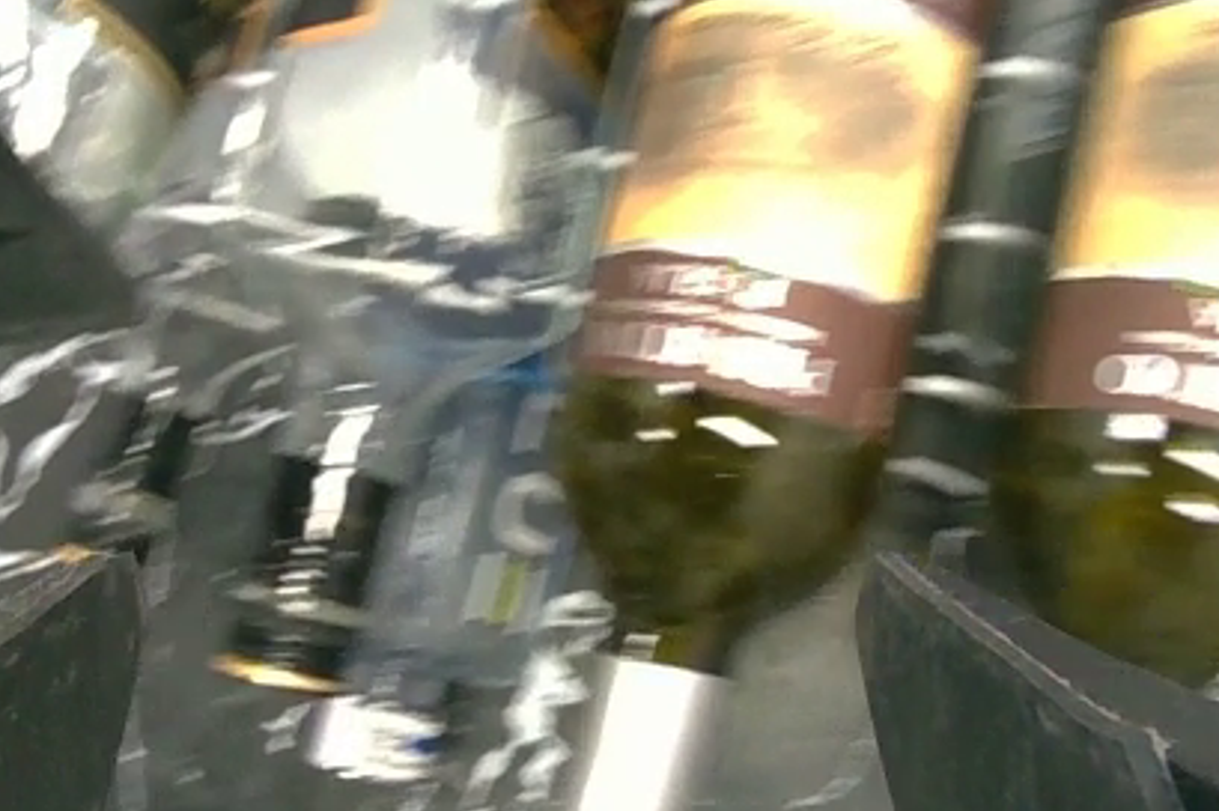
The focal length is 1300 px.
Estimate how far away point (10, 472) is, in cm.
45.4
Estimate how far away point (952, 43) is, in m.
0.26
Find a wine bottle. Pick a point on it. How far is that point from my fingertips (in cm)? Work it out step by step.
Where the fingertips would meet: pixel (498, 579), depth ≈ 14.9 cm
Wine bottle: pixel (815, 43), depth ≈ 25.8 cm
Forward = object depth - fingertip depth = 25.8 - 14.9 = 10.9 cm
Right of the fingertips ≈ 6.2 cm
Down from the fingertips ≈ -9.3 cm
Total distance = √(forward² + right² + down²) = √(10.9² + 6.2² + (-9.3)²) = 15.6 cm
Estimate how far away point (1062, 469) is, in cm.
24.8
